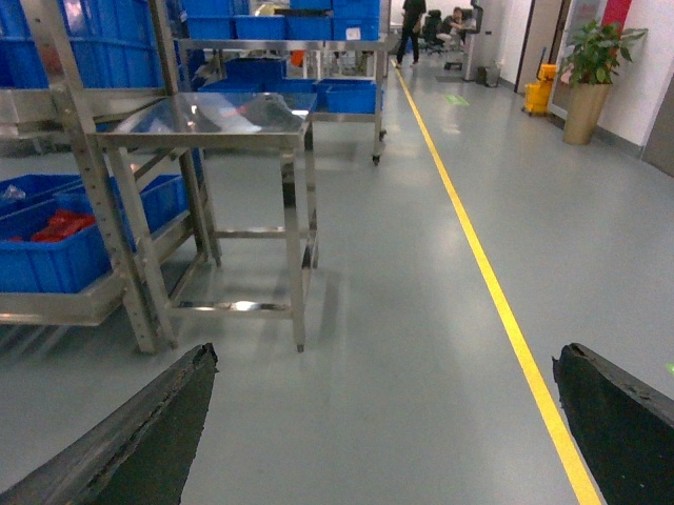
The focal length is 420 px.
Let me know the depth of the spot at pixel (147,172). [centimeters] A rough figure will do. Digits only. 132
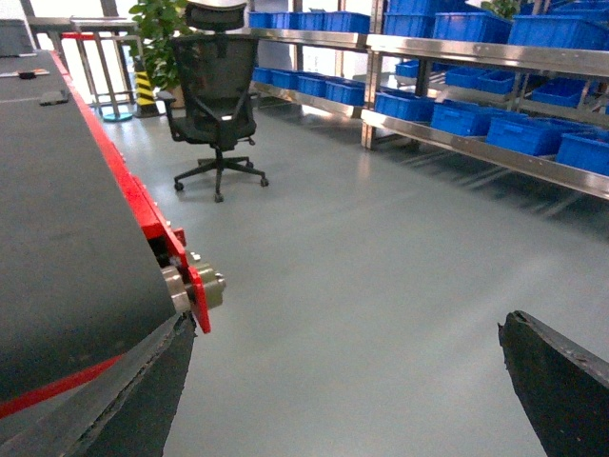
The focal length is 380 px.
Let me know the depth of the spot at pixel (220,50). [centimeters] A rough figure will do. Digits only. 210
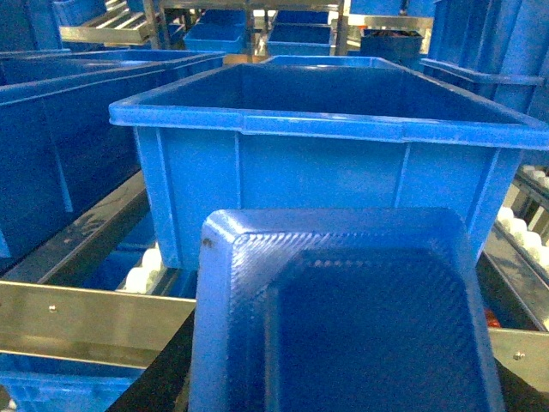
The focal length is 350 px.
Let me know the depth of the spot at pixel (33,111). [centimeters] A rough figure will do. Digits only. 36
